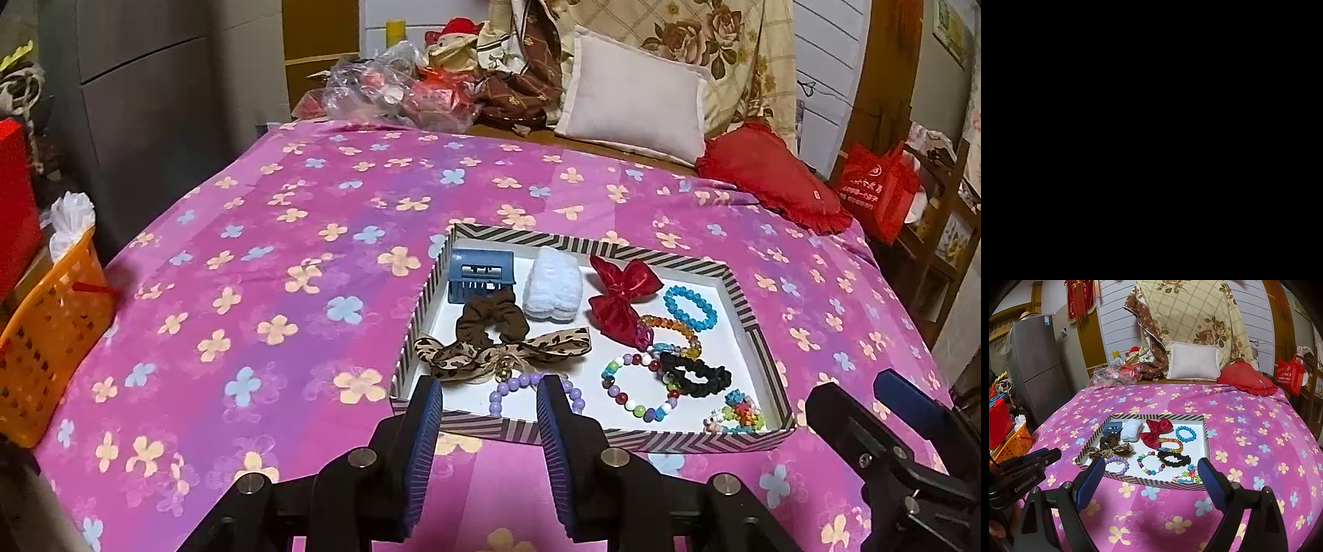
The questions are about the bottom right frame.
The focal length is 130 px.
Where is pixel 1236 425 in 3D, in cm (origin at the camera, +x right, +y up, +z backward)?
(28.7, -0.8, -35.4)

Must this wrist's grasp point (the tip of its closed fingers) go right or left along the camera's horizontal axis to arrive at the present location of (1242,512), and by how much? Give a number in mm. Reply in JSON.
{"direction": "right", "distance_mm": 50}

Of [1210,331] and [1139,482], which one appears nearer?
[1139,482]

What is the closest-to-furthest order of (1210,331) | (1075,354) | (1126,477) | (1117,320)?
(1126,477) < (1210,331) < (1117,320) < (1075,354)

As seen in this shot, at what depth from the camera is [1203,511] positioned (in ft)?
0.600

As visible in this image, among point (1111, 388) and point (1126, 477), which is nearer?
point (1126, 477)

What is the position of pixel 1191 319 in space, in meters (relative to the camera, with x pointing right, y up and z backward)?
(0.325, 0.806, -0.714)

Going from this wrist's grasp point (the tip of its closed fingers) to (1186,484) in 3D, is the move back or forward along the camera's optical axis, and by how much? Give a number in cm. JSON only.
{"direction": "forward", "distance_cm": 8.1}

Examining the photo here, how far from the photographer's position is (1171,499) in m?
0.220

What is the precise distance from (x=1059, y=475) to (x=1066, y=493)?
34.2 centimetres

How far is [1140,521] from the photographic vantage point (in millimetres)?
188

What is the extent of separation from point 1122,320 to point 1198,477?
4.510 ft

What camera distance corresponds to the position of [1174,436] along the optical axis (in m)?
0.363

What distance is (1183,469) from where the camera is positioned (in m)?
0.271

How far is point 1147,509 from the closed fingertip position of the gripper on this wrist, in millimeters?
153

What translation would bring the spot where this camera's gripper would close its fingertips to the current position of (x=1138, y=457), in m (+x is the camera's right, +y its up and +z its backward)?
(-0.030, -0.050, -0.182)

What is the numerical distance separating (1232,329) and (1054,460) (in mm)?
1171

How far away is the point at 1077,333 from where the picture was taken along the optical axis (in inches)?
43.78

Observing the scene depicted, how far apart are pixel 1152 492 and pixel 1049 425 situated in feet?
2.234

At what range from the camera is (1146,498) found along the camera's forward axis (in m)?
0.230

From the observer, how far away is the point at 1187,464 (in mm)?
280

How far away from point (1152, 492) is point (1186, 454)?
12.7 centimetres

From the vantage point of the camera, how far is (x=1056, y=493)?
0.058 metres

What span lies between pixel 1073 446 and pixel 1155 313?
3.492 ft

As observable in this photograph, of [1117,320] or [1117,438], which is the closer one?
[1117,438]

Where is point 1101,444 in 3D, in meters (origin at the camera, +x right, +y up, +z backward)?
(-0.140, -0.063, -0.349)

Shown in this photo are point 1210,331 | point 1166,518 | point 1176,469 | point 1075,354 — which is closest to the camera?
point 1166,518
